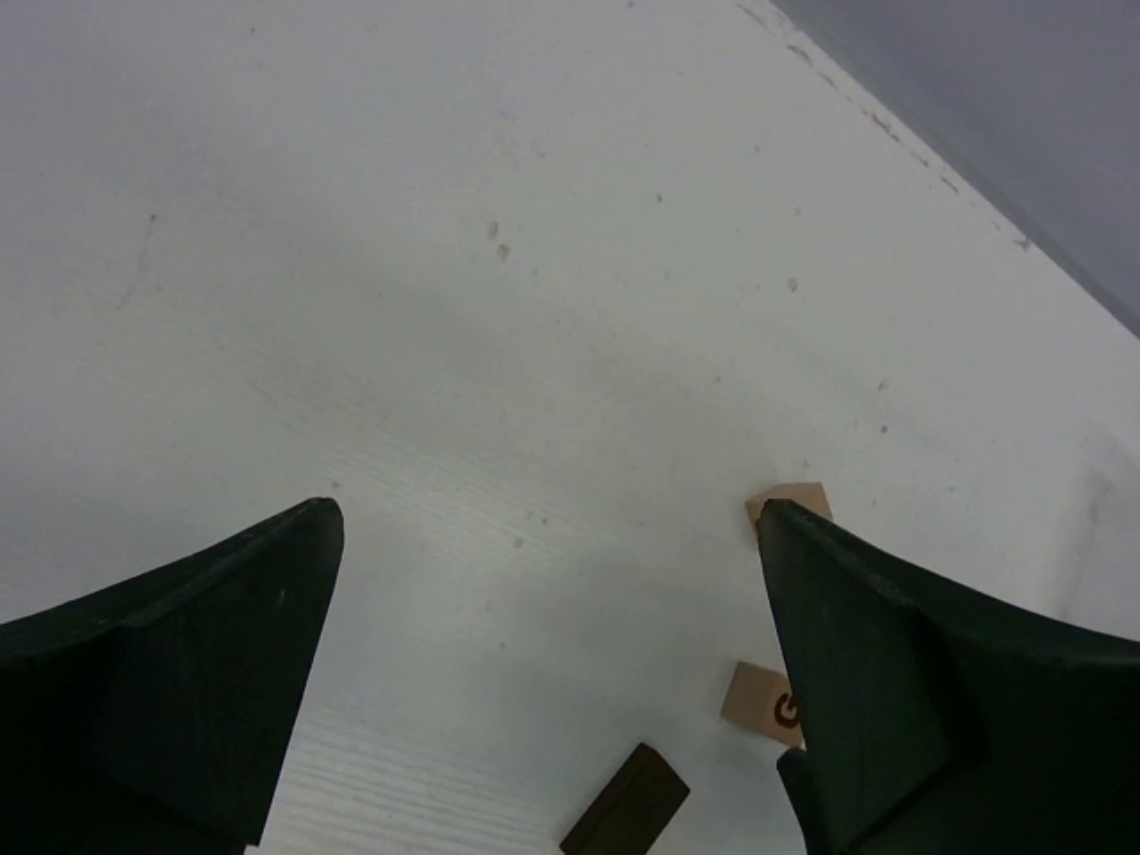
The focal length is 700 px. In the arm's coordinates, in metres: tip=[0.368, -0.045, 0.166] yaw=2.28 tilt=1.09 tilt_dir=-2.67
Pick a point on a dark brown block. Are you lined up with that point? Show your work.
Dark brown block: pixel (627, 818)
Going straight down, the gripper lands at: (391, 559)
Gap right in the picture ≈ 0.111 m
Gap up in the picture ≈ -0.115 m
Picture right, in the arm's axes = (cos(yaw), sin(yaw)) = (cos(2.28), sin(2.28)) = (-0.651, 0.759)
Picture up, in the arm's axes = (-sin(yaw), cos(yaw)) = (-0.759, -0.651)
Move = gap right × picture right + gap up × picture up = 0.111 × (-0.651, 0.759) + (-0.115) × (-0.759, -0.651) = (0.015, 0.159) m
New position = tip + move = (0.368, -0.045) + (0.015, 0.159) = (0.383, 0.114) m
Length of the move = √(0.015² + 0.159²) = 0.160 m
Lined up (within 0.02 m)? 0.160 ≥ 0.02, so no
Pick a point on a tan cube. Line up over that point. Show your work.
Tan cube: pixel (757, 702)
Going straight down, the gripper lands at: (391, 559)
Gap right in the picture ≈ 0.178 m
Gap up in the picture ≈ -0.067 m
Picture right, in the arm's axes = (cos(yaw), sin(yaw)) = (cos(2.28), sin(2.28)) = (-0.651, 0.759)
Picture up, in the arm's axes = (-sin(yaw), cos(yaw)) = (-0.759, -0.651)
Move = gap right × picture right + gap up × picture up = 0.178 × (-0.651, 0.759) + (-0.067) × (-0.759, -0.651) = (-0.065, 0.179) m
New position = tip + move = (0.368, -0.045) + (-0.065, 0.179) = (0.303, 0.134) m
Length of the move = √((-0.065)² + 0.179²) = 0.190 m
Lined up before moving (within 0.02 m)? 0.190 ≥ 0.02, so no
